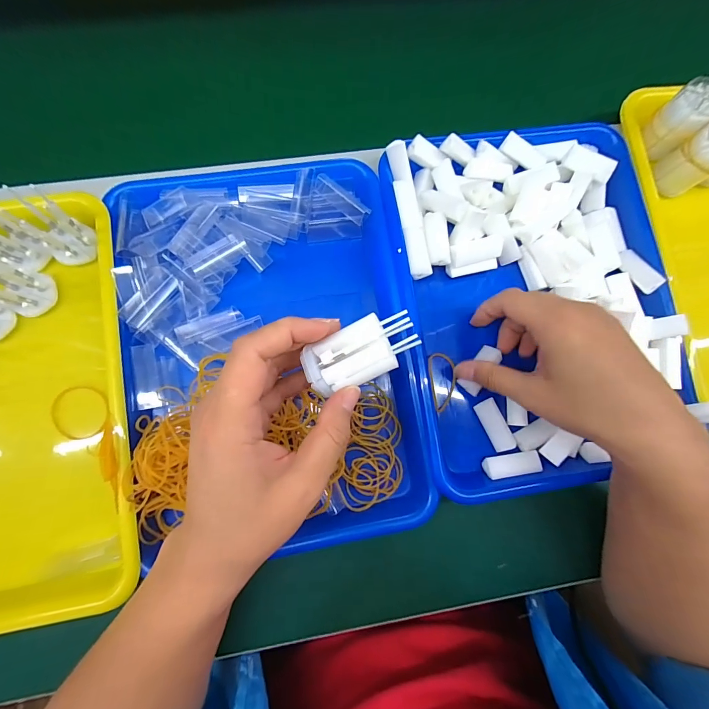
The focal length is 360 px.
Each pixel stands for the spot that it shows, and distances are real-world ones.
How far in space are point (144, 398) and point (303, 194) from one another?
0.224m

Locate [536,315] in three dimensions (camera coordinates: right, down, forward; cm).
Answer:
(13.5, -2.9, 26.3)

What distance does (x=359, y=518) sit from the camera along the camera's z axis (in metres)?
0.302

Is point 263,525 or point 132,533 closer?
point 263,525

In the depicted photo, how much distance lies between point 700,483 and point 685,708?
0.157m

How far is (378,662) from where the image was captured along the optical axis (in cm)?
31.9

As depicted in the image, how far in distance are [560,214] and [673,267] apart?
418 mm

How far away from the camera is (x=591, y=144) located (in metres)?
0.358

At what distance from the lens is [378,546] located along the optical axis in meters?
0.319

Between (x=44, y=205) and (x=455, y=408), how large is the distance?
37.8 centimetres

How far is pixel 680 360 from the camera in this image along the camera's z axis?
1.022ft

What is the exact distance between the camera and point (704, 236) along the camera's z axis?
20.72 inches

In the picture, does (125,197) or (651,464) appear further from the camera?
(125,197)

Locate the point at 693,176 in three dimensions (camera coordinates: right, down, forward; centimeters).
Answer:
(32.1, -16.9, 33.7)

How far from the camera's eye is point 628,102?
354mm

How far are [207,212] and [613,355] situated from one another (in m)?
0.340

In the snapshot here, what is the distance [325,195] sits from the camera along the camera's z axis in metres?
0.327

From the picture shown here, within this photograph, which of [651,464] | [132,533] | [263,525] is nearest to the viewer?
[263,525]

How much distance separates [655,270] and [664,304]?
3.3 centimetres

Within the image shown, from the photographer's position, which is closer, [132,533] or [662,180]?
[132,533]

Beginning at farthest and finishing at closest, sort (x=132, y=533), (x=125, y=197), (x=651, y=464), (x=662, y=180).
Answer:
(x=662, y=180), (x=125, y=197), (x=132, y=533), (x=651, y=464)

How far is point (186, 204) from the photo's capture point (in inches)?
12.19

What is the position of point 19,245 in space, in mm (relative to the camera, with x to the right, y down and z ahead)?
(-275, -89, 292)
